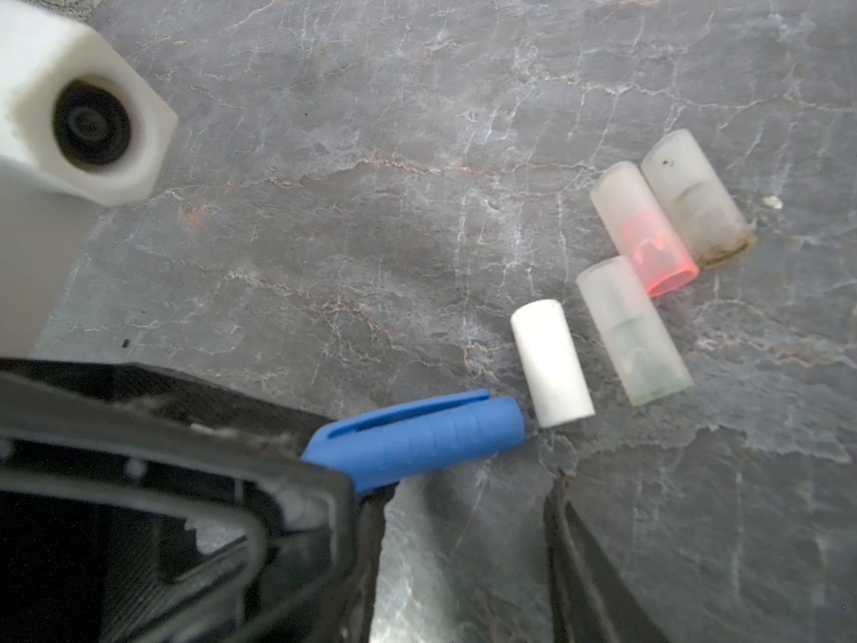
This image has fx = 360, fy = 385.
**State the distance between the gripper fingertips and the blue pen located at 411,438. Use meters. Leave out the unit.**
0.028

